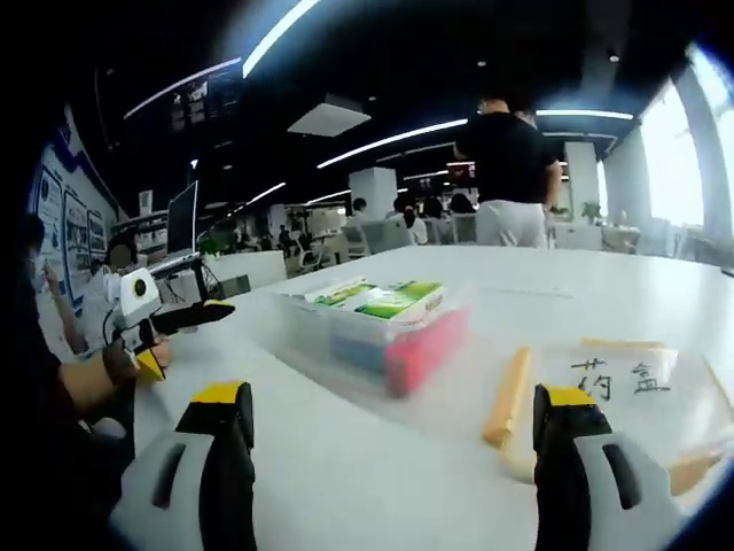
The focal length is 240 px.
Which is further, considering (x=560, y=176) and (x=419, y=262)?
(x=560, y=176)

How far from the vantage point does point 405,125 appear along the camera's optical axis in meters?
3.648

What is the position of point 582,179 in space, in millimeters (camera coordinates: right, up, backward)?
(3512, 1853, -3205)

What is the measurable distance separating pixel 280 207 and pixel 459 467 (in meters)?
5.463

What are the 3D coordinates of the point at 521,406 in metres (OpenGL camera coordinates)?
(0.093, -0.093, -0.141)

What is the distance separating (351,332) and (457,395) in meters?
0.118

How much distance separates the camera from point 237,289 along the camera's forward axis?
1.777 meters

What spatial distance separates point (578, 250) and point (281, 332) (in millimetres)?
1027

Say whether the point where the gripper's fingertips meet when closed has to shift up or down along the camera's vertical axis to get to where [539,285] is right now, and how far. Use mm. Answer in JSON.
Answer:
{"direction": "up", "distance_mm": 43}

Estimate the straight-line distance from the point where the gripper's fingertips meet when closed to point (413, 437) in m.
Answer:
0.064

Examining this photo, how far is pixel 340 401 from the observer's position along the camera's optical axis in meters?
0.195

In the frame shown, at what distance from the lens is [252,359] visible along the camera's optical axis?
0.263 meters

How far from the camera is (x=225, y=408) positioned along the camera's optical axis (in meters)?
0.067

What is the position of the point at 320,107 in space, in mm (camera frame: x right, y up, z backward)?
(-953, 2264, -2502)

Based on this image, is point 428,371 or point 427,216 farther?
point 427,216

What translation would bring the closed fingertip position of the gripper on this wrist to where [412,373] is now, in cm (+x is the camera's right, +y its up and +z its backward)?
(0.5, -2.6, -7.0)

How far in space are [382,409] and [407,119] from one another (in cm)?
433.0

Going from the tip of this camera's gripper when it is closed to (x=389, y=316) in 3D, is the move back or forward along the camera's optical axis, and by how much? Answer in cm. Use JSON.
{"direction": "forward", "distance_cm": 9.0}

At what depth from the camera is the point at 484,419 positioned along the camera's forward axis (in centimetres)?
15.5

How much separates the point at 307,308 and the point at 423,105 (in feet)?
12.765

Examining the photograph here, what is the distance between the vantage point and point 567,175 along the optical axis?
132.77 inches

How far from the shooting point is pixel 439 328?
231 millimetres

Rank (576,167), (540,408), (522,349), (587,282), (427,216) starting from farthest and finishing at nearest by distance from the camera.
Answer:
(576,167) > (427,216) > (587,282) > (522,349) > (540,408)

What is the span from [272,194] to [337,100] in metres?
2.804

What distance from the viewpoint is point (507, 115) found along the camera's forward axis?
3.395 feet

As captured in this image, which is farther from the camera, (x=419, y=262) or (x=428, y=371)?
(x=419, y=262)

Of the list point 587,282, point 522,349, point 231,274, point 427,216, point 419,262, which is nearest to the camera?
point 522,349
